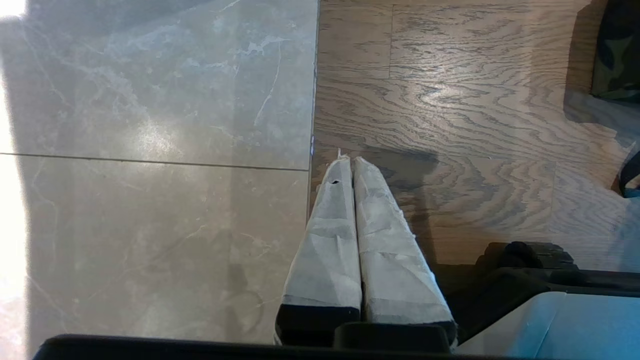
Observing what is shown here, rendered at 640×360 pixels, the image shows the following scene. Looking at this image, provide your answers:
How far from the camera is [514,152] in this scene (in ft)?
1.864

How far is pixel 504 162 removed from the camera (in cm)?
57.0

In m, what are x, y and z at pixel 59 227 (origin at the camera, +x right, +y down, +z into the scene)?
(-0.503, 0.082, 0.606)

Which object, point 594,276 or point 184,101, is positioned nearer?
point 594,276

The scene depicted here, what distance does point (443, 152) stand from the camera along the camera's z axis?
0.572m

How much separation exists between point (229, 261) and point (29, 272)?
15.68 inches

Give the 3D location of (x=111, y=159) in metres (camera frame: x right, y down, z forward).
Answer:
(-0.391, -0.047, 0.589)

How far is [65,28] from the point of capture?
57.5 centimetres

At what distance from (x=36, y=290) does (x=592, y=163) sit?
1.066 m

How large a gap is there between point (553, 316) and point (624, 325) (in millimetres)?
71

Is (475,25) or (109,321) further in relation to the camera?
(109,321)

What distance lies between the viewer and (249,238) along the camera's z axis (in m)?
0.591

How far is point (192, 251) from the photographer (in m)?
0.596

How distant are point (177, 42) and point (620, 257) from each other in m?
0.886

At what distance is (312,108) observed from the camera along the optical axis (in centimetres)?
57.2

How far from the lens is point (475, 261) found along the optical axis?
23.03 inches
